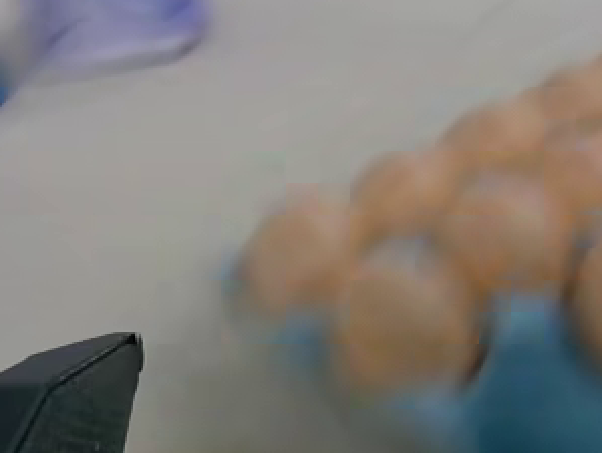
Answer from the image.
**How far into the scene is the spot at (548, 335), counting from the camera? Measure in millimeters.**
219 mm.

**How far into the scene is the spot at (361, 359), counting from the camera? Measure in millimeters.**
216 mm.

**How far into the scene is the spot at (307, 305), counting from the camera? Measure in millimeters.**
242 mm.

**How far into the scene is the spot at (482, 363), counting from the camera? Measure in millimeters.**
216 mm.

